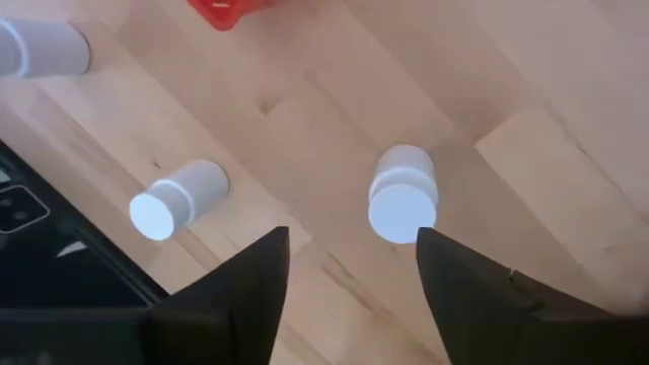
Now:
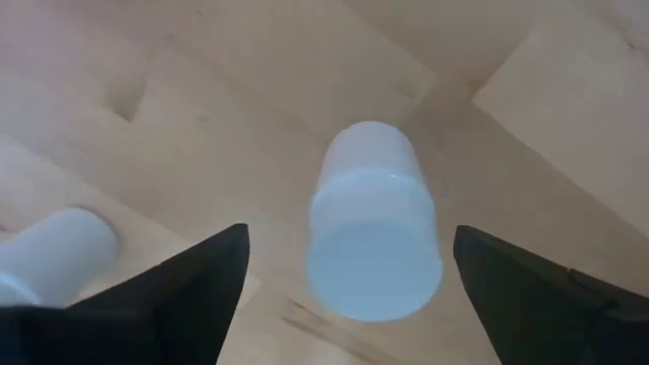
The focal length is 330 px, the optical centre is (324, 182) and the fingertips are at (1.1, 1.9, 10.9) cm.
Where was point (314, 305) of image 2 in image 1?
[345, 260]
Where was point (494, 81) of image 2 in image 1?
[488, 138]
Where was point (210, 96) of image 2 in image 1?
[319, 113]
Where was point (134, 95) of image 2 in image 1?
[274, 102]
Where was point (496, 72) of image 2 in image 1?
[490, 133]
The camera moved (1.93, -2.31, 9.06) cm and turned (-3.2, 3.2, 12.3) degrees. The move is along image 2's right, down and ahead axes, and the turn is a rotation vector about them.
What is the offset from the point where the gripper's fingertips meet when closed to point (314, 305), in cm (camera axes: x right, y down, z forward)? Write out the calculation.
Same point in image 1: (345, 260)
Lens distortion: small
Corrected for the turn = (345, 260) rotated by (3.2, -3.2, -12.3) degrees = (340, 236)
Disparity in y = 236 - 305 = -69 px
Pixels from centre = 236 - 182 = 54 px
Depth = (focal length × move down - pixels from centre × move ahead) / disparity = (330 × (-2.31) - 54 × 9.06) / (-69) = (-762.3 - 489.24) / (-69) = -1251.54 / (-69) = 18.1 cm
Right of the camera = (x - centre x) × depth / focal length = (314 - 324) × 18.1 / 330 = -0.5 cm
Down from the camera = (y - centre y) × depth / focal length = (305 - 182) × 18.1 / 330 = 6.7 cm
From the fingertips = (right, down, depth) - fingertips = (-0.5, 6.7, 18.1) - (1.1, 1.9, 10.9) = (-1.6, 4.8, 7.2) cm
Between the fingers? no
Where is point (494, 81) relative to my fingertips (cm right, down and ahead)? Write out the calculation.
Same point in image 1: (488, 138)
Lens distortion: small
Corrected for the turn = (488, 138) rotated by (3.2, -3.2, -12.3) degrees = (453, 89)
Disparity in x = 453 - 494 = -41 px
Pixels from centre = 453 - 324 = 129 px
Depth = (focal length × move right - pixels from centre × move ahead) / disparity = (330 × 1.93 - 129 × 9.06) / (-41) = (636.9 - 1168.74) / (-41) = -531.84 / (-41) = 13.0 cm
Right of the camera = (x - centre x) × depth / focal length = (494 - 324) × 13.0 / 330 = 6.7 cm
Down from the camera = (y - centre y) × depth / focal length = (81 - 182) × 13.0 / 330 = -4.0 cm
From the fingertips = (right, down, depth) - fingertips = (6.7, -4.0, 13.0) - (1.1, 1.9, 10.9) = (5.6, -5.9, 2.1) cm
Between the fingers? no
